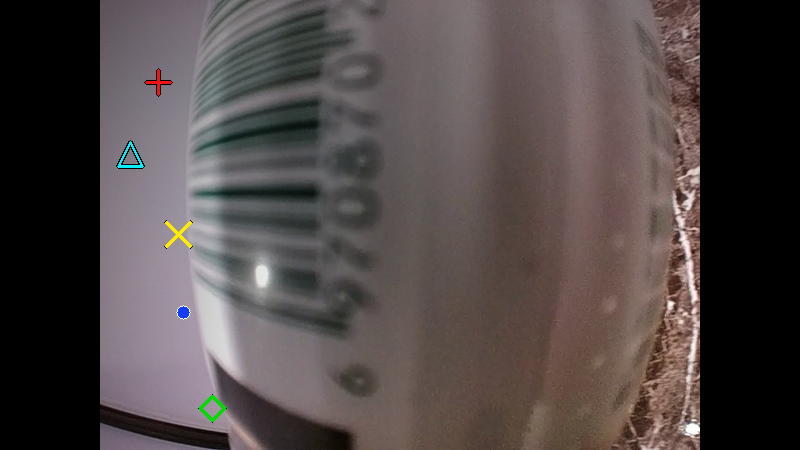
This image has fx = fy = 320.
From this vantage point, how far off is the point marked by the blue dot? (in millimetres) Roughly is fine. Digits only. 492
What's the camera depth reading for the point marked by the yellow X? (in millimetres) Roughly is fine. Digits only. 497
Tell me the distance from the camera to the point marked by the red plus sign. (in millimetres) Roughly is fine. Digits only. 479
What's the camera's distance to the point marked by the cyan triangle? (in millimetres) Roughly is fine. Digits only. 458
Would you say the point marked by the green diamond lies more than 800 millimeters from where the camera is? no
